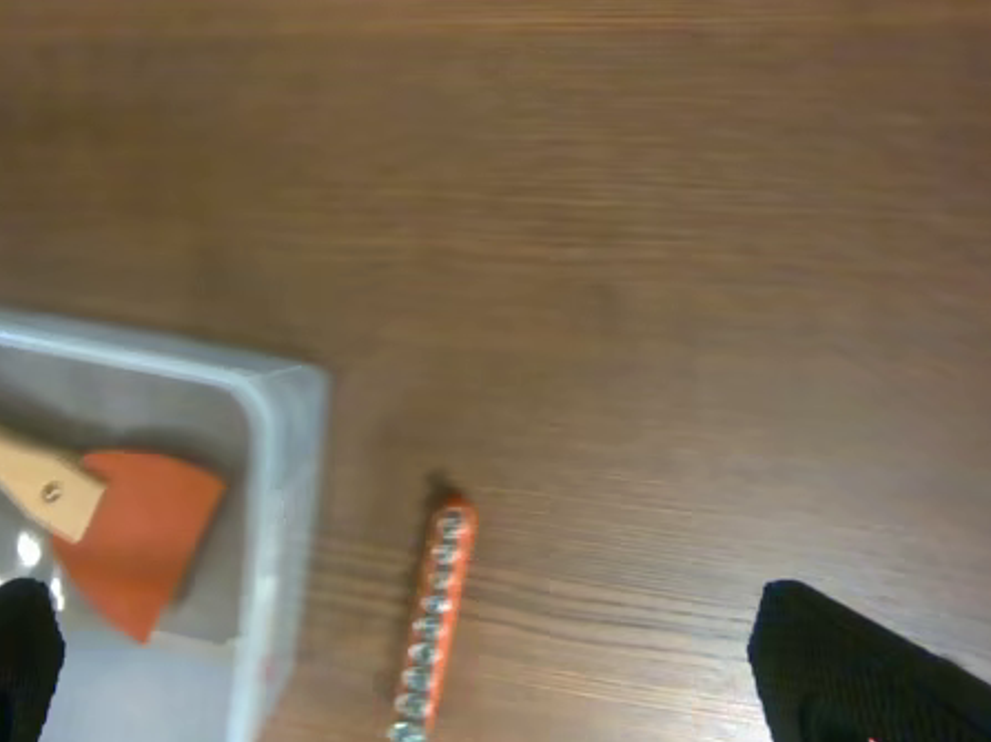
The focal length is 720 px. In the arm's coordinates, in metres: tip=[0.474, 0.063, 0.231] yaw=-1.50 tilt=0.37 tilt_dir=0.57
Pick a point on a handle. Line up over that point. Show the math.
Handle: pixel (41, 479)
Where the gripper would land: (499, 377)
Error right in the picture ≈ -0.228 m
Error up in the picture ≈ -0.058 m
Picture right, in the arm's axes = (cos(yaw), sin(yaw)) = (cos(-1.50), sin(-1.50)) = (0.071, -0.997)
Picture up, in the arm's axes = (-sin(yaw), cos(yaw)) = (0.997, 0.071)
Move = error right × picture right + error up × picture up = -0.228 × (0.071, -0.997) + (-0.058) × (0.997, 0.071) = (-0.074, 0.223) m
New position = tip + move = (0.474, 0.063) + (-0.074, 0.223) = (0.400, 0.286) m
Length of the move = √((-0.074)² + 0.223²) = 0.235 m
Lined up before moving (within 0.02 m)? 0.235 ≥ 0.02, so no
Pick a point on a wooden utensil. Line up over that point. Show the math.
Wooden utensil: pixel (125, 501)
Where the gripper would land: (499, 377)
Error right in the picture ≈ -0.183 m
Error up in the picture ≈ -0.067 m
Picture right, in the arm's axes = (cos(yaw), sin(yaw)) = (cos(-1.50), sin(-1.50)) = (0.071, -0.997)
Picture up, in the arm's axes = (-sin(yaw), cos(yaw)) = (0.997, 0.071)
Move = error right × picture right + error up × picture up = -0.183 × (0.071, -0.997) + (-0.067) × (0.997, 0.071) = (-0.080, 0.178) m
New position = tip + move = (0.474, 0.063) + (-0.080, 0.178) = (0.394, 0.241) m
Length of the move = √((-0.080)² + 0.178²) = 0.195 m
Lined up before moving (within 0.02 m)? 0.195 ≥ 0.02, so no
